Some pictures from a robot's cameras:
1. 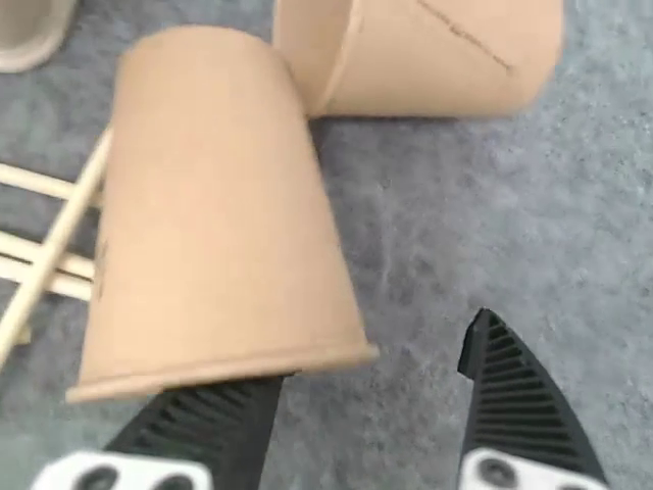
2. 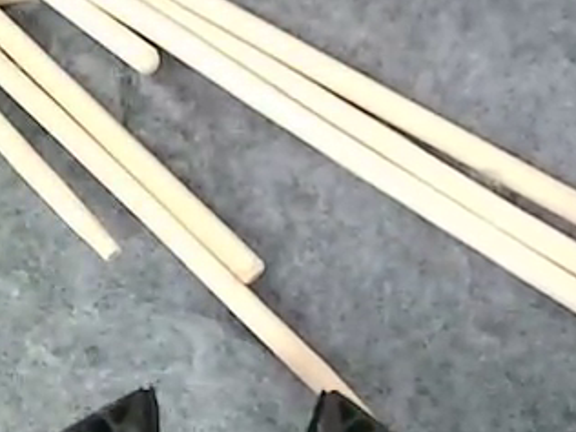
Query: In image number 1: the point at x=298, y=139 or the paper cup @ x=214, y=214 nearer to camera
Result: The paper cup @ x=214, y=214.
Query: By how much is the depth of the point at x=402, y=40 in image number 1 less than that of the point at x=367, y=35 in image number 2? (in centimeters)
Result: 3.9 cm.
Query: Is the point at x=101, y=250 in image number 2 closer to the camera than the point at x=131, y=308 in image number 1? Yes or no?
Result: No.
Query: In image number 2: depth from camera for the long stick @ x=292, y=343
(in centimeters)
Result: Approx. 15.6 cm.
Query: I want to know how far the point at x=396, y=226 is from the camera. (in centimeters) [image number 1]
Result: Approx. 18.0 cm.
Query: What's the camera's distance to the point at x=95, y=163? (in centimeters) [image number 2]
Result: Approx. 16.5 cm.
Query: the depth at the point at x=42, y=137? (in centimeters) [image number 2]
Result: Approx. 17.0 cm.
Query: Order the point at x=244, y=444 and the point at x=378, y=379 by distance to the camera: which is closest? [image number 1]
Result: The point at x=244, y=444.
